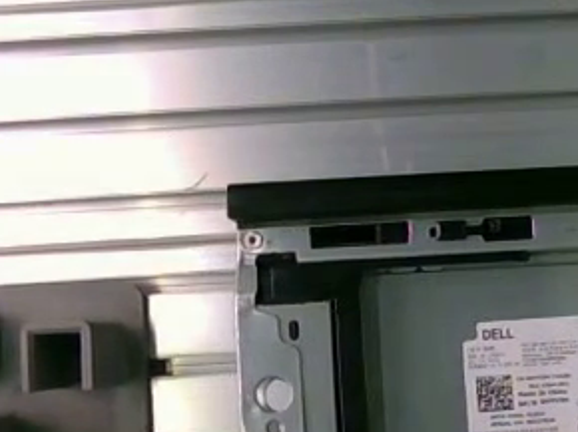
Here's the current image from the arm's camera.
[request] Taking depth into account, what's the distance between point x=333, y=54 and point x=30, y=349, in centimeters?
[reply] It comes to 19.5 centimeters.
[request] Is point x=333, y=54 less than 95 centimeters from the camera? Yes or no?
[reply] yes
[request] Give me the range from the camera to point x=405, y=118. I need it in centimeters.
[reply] Point x=405, y=118 sits about 39.0 centimeters away.
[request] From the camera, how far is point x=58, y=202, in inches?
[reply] Approximately 16.1 inches.
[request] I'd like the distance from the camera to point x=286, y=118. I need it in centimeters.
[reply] I'd estimate 39.8 centimeters.
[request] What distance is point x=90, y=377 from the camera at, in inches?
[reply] Roughly 13.7 inches from the viewpoint.
